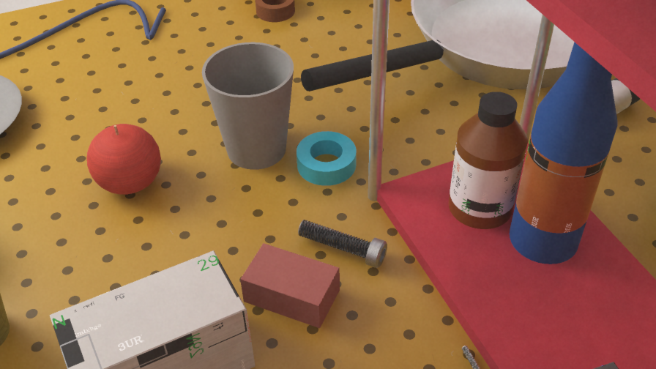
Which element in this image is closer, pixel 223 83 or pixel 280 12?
pixel 223 83

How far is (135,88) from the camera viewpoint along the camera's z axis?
871 mm

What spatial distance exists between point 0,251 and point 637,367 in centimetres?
54.9

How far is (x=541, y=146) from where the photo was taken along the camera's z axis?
59.2 cm

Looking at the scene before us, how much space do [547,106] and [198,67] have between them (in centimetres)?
45.1

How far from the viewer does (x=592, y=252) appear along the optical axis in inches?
26.58

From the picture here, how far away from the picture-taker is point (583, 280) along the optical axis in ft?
2.144

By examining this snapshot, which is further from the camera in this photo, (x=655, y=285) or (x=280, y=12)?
(x=280, y=12)

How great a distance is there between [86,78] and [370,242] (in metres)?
0.409

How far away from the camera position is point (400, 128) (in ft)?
2.677

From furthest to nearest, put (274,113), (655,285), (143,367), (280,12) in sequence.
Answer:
(280,12), (274,113), (655,285), (143,367)

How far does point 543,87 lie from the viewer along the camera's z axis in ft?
2.818

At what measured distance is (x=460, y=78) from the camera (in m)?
0.874

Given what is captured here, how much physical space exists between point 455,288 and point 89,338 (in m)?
0.293

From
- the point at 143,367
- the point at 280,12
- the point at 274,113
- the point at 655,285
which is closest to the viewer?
the point at 143,367

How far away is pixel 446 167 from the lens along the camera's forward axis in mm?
753

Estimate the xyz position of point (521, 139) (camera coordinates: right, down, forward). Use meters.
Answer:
(0.160, -0.037, 0.644)

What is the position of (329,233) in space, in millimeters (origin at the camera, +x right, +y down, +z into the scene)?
(2, 43, 688)

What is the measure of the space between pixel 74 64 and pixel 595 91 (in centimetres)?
60.3

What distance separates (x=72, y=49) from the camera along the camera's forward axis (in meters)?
0.927

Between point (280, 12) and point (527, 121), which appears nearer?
point (527, 121)

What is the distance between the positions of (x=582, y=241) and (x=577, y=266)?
30 millimetres

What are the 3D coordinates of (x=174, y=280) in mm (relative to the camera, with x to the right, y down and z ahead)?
(-114, 71, 581)
